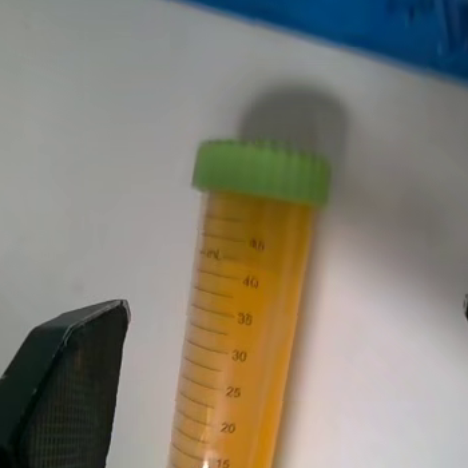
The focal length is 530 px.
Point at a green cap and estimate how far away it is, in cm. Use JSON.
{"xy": [269, 170], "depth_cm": 12.5}
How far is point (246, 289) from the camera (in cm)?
13.3
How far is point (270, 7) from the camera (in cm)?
13.7
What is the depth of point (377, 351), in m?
0.139
